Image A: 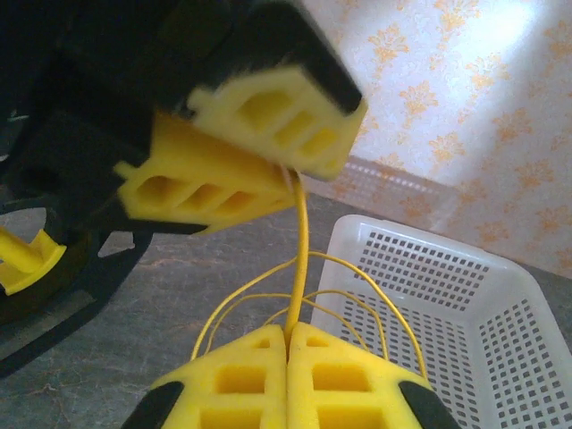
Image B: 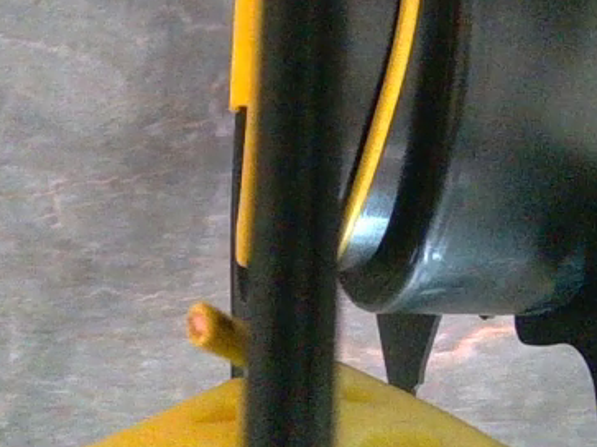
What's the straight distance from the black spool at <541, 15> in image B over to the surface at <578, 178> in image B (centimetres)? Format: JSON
{"value_cm": 2.7}

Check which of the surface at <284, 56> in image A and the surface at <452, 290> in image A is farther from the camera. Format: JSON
{"value": "surface at <452, 290> in image A"}

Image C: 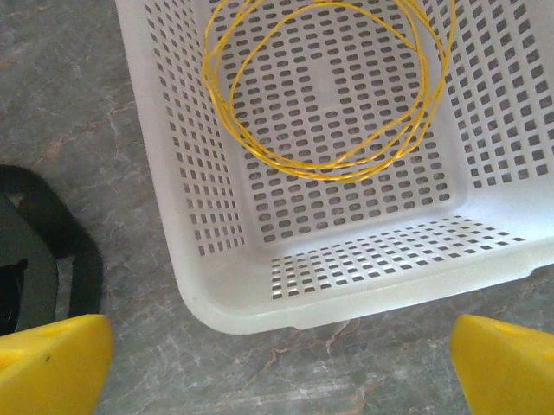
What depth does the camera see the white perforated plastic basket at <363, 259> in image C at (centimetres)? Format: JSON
{"value_cm": 24.1}

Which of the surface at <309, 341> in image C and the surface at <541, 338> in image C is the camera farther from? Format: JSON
{"value": "surface at <309, 341> in image C"}

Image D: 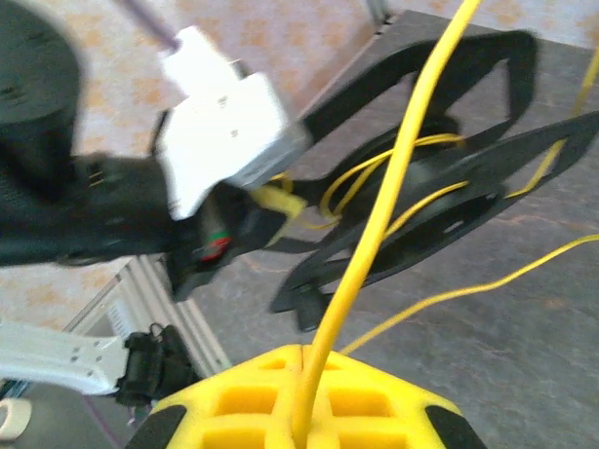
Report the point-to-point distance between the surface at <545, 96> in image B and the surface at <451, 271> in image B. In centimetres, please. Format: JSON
{"value_cm": 3.3}

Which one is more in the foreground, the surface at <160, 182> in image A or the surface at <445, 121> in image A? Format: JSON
{"value": "surface at <160, 182> in image A"}

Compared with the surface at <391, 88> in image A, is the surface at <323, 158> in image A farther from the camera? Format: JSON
{"value": false}

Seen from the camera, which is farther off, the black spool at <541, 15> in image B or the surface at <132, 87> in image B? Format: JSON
{"value": "surface at <132, 87> in image B"}

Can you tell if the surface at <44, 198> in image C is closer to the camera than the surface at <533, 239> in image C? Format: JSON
{"value": false}

